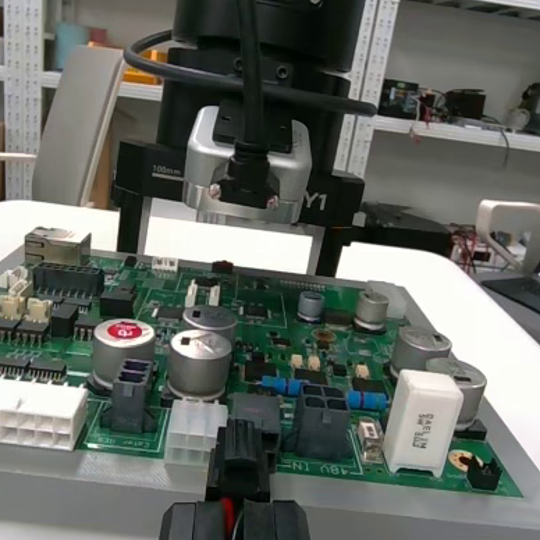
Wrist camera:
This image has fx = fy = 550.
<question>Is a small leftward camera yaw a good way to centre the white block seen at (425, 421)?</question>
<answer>no</answer>
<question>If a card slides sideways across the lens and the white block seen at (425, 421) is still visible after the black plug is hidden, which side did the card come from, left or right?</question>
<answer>left</answer>
